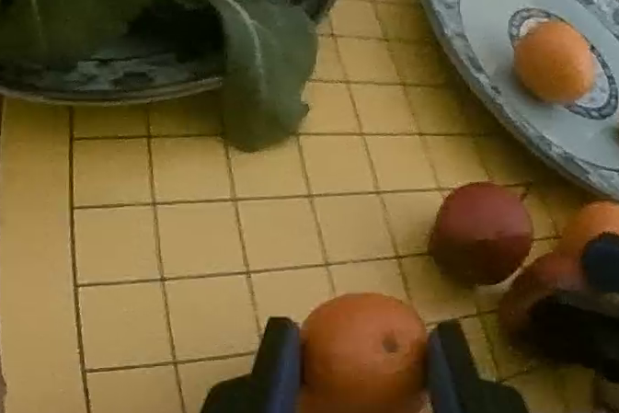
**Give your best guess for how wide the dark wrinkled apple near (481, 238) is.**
29 mm.

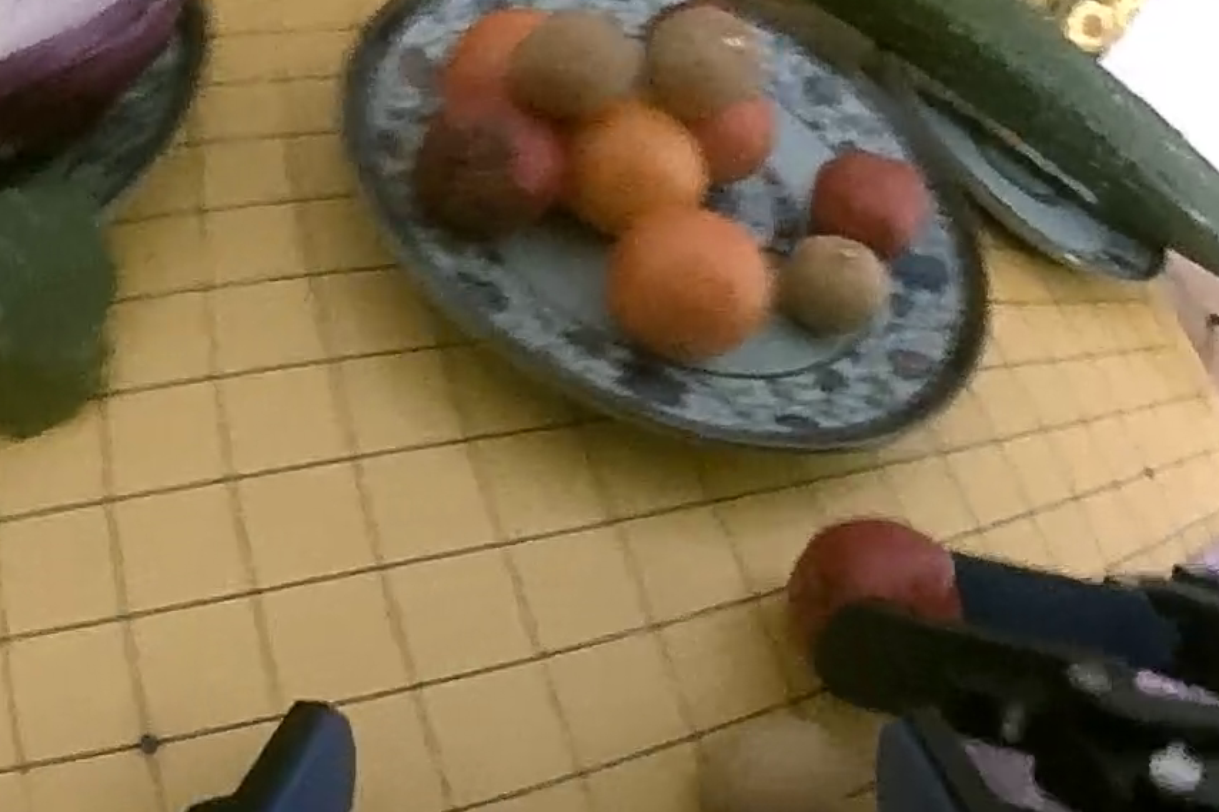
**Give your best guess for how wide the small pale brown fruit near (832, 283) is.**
24 mm.

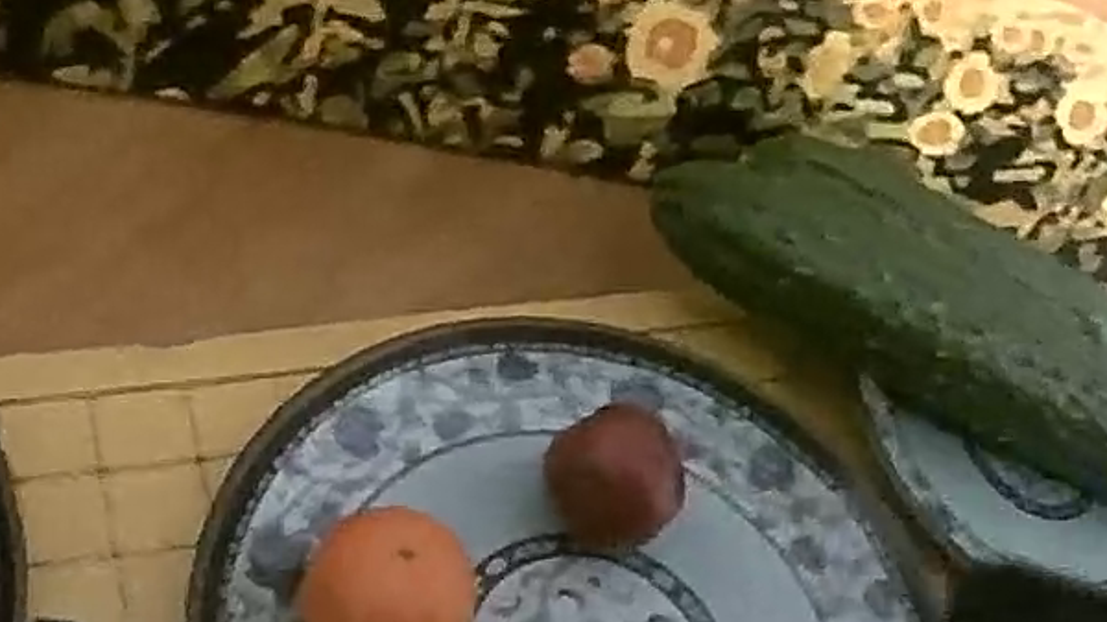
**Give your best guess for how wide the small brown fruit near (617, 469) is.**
30 mm.

